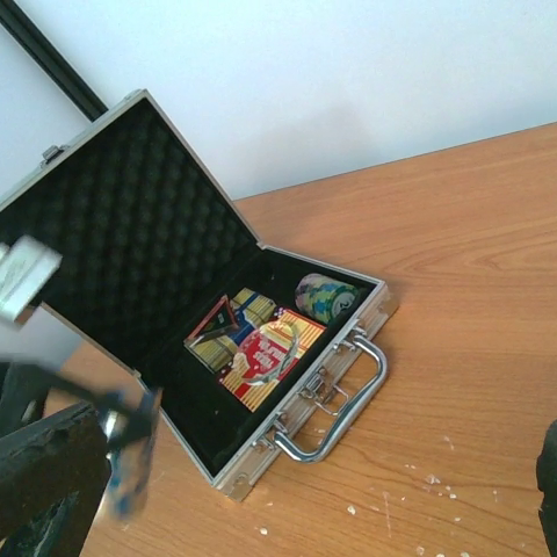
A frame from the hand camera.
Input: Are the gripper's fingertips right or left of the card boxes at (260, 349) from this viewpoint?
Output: right
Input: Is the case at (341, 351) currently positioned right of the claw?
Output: yes
